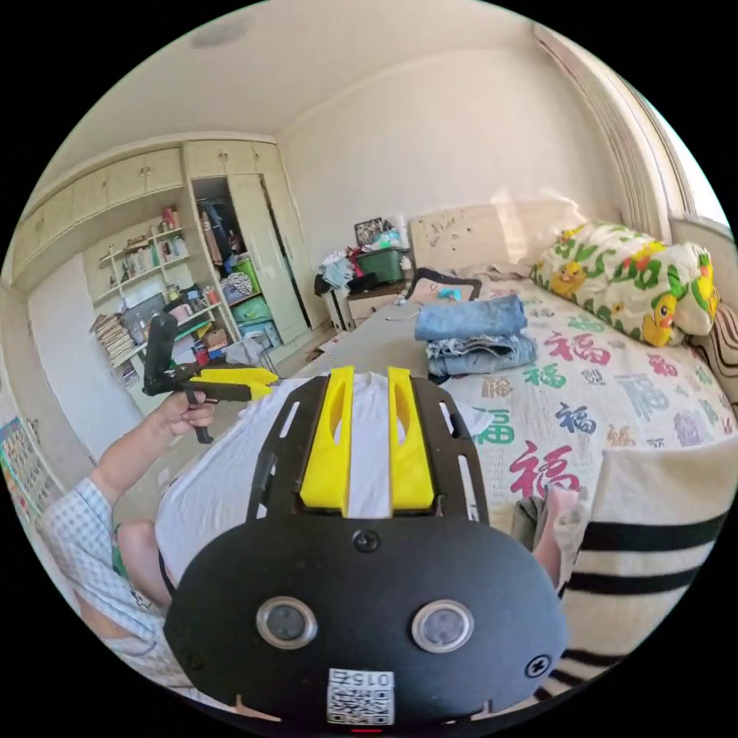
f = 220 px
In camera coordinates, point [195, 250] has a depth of 194.5 cm.
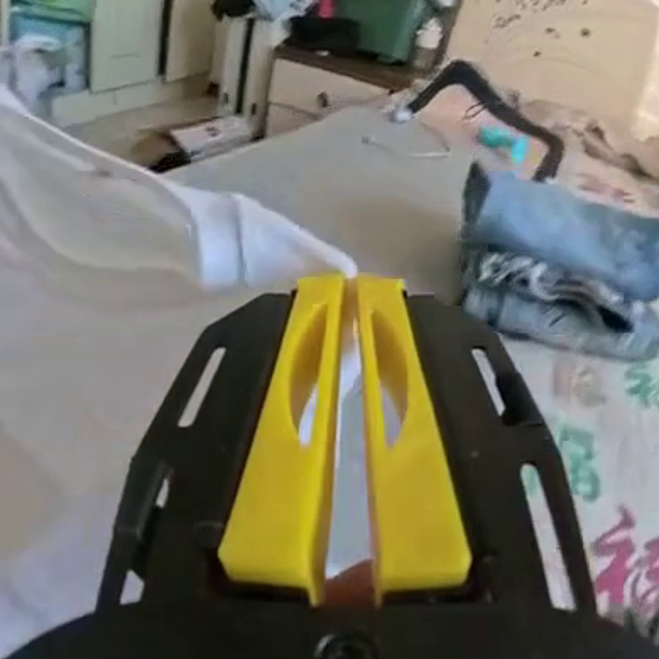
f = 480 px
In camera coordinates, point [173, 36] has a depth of 262.8 cm.
